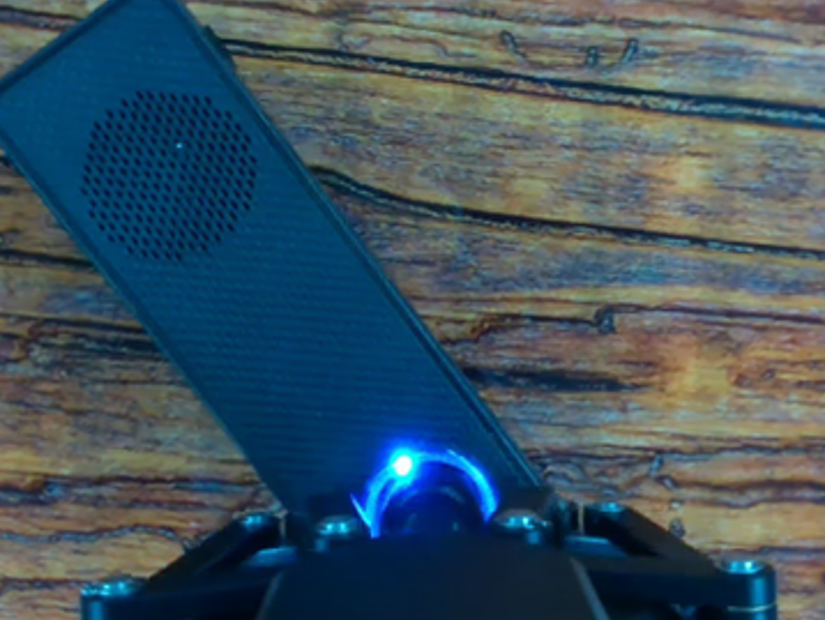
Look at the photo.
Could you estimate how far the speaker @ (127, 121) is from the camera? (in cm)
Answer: 26.8
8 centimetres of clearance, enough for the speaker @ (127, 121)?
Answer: yep
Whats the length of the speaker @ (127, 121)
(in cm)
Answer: 13.9
